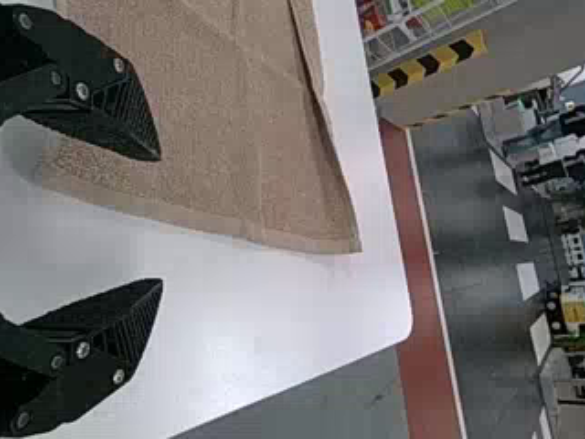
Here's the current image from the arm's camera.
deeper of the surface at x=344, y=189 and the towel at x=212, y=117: the surface at x=344, y=189
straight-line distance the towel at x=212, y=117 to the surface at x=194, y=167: 0.056 m
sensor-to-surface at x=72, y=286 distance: 0.237 m
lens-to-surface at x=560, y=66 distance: 2.372 m
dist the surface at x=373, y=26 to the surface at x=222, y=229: 1.763 m
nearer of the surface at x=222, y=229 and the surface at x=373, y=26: the surface at x=222, y=229
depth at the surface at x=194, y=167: 0.320 m
